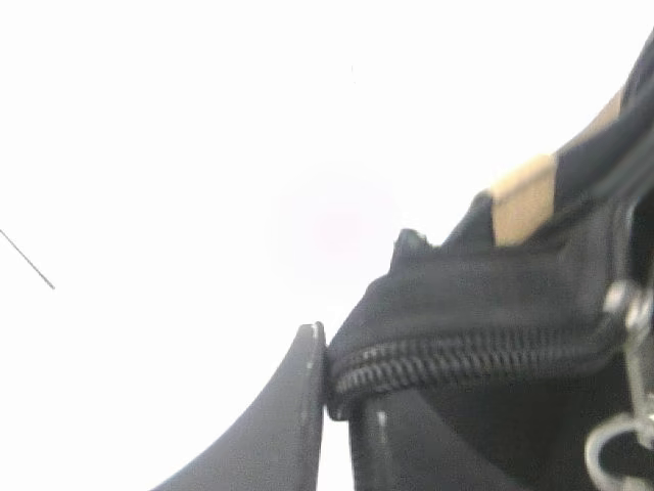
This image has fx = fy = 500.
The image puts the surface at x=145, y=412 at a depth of 30.7 cm.
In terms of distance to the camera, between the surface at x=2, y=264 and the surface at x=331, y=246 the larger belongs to the surface at x=2, y=264.
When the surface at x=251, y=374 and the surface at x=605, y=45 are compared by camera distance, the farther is the surface at x=605, y=45.
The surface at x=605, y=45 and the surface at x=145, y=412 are 44.8 cm apart.
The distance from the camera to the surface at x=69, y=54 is 42.7 cm.
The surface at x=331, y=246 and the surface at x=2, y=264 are 28.2 cm apart.
